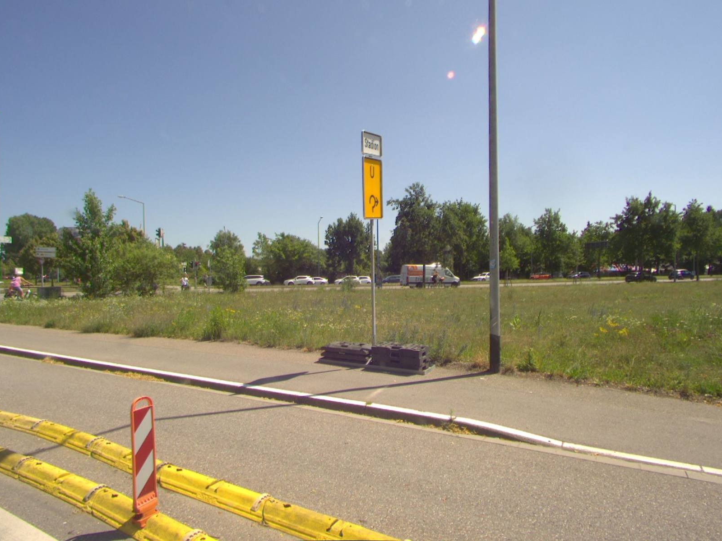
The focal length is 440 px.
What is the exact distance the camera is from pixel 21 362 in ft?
26.8

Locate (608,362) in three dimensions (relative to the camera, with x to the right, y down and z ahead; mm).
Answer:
(3769, 1353, 6858)

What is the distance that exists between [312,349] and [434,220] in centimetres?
3772

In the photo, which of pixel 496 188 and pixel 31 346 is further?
pixel 31 346

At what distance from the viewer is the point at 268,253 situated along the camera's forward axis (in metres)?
69.4

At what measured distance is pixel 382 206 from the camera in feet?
23.7

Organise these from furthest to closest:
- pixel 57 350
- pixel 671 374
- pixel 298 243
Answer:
pixel 298 243, pixel 57 350, pixel 671 374

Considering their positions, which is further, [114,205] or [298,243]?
[298,243]

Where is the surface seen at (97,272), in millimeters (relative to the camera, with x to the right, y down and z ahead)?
(-14679, 118, 24185)

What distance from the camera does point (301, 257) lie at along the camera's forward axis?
224 ft

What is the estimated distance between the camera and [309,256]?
67504 millimetres

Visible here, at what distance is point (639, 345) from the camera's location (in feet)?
25.7

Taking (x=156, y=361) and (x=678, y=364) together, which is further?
(x=156, y=361)

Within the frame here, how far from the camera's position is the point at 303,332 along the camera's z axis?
9710 mm

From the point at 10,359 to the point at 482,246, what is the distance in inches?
2787

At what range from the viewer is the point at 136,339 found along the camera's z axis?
1005cm

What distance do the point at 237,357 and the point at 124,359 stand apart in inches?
79.2

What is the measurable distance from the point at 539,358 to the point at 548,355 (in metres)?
0.42

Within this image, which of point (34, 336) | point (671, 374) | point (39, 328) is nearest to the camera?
point (671, 374)

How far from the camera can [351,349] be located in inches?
276

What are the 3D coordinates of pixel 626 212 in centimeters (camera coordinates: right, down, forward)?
(3282, -696, 5632)

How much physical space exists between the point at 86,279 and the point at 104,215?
3556 mm

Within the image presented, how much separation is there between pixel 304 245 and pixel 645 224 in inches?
1763
